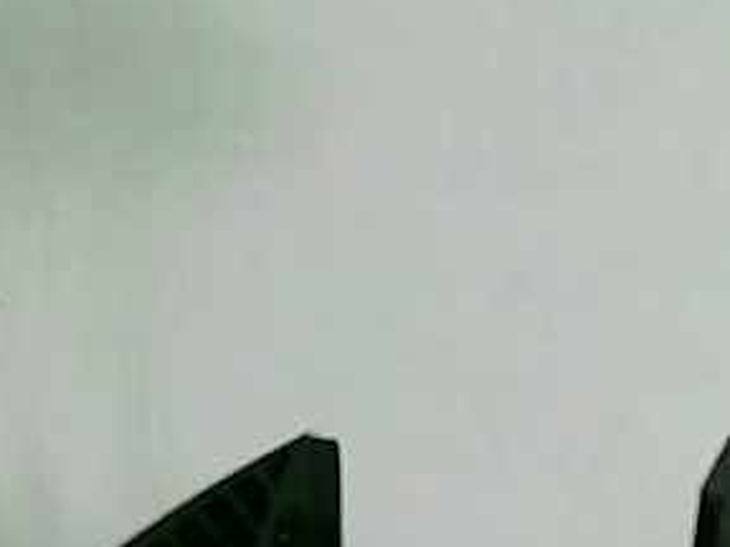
the point at column 396, row 495 to the point at column 120, row 490 dist (centimetres): 5.2
Euclidean the point at column 148, row 452–the point at column 272, row 64 (centimetres): 7.5
the point at column 693, row 72 camera distance (centimetres): 20.1
the point at column 120, row 490 observed depth (centimetres): 21.7
camera range to the point at column 148, row 452 (centimetres): 21.5
depth reading for the point at column 272, row 64 (centimetres): 20.4
distance between the point at column 434, row 206 and the point at column 363, row 497 (centimetres): 5.7
the point at column 396, row 495 depth (centimetres): 21.5
